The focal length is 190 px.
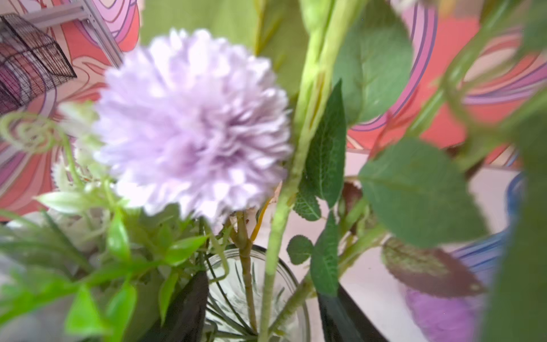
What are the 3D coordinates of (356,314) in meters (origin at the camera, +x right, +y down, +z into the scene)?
(0.033, 0.047, 0.066)

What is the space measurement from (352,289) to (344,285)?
0.038ft

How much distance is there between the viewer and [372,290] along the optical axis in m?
0.295

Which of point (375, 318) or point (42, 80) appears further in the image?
point (42, 80)

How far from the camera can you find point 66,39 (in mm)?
536

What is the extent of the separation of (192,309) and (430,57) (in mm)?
505

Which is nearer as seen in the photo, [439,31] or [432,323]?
[432,323]

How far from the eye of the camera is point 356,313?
66mm

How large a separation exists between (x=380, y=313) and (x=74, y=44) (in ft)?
3.064

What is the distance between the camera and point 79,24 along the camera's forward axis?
554 mm

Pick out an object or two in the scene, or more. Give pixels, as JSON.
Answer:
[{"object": "thick green stem", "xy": [284, 207]}, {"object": "fluffy lilac pompom", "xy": [192, 118]}]

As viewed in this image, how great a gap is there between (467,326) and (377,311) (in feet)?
0.334

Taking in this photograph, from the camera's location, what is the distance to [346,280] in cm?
31.1

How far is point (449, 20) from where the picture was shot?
0.317 meters

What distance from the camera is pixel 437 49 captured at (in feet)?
1.128

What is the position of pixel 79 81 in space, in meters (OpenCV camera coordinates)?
(-0.547, -0.252, 0.574)

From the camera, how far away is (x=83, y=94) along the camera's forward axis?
1.928 feet

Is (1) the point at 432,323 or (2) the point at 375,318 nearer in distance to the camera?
(1) the point at 432,323
